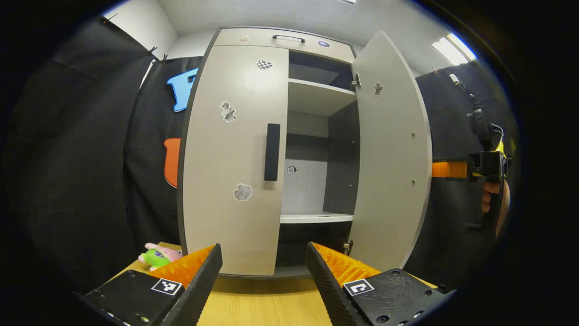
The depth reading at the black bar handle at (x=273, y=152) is 35.5 cm.
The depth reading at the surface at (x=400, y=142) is 30.8 cm.
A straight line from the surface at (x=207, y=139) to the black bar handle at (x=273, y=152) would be 15.6 cm long.
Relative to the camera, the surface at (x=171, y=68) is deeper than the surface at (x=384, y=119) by 33.5 cm.
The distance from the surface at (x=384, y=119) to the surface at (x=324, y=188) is 46.0 cm.
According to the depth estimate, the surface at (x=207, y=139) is 35.0 cm from the camera.
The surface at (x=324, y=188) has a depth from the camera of 73.2 cm.
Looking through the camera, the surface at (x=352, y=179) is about 52.1 cm away.
